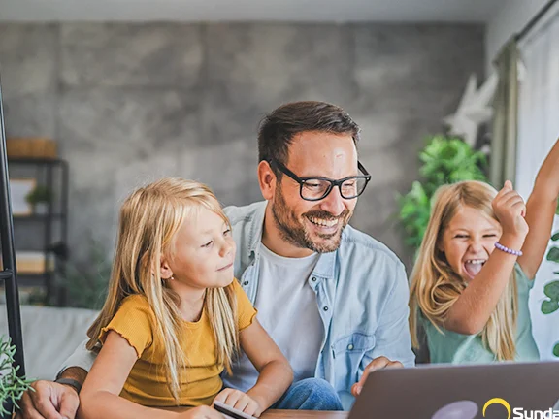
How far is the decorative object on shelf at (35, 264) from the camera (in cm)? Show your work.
Opposite edges: (16, 262), (55, 263)
True size: about 29.0 cm
Size in the image = sqrt((55 - 16)^2 + (263 - 262)^2) = 39 px
Focal length: about 680 px
Distance from the camera = focal length * true size / size in the image = 680 * 29.0 / 39 = 505.6 cm
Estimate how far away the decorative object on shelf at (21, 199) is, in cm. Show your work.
Opposite edges: (22, 178), (22, 216)
True size: about 28.6 cm
Size in the image = 216 - 178 = 38 px
Distance from the camera = focal length * true size / size in the image = 680 * 28.6 / 38 = 511.8 cm
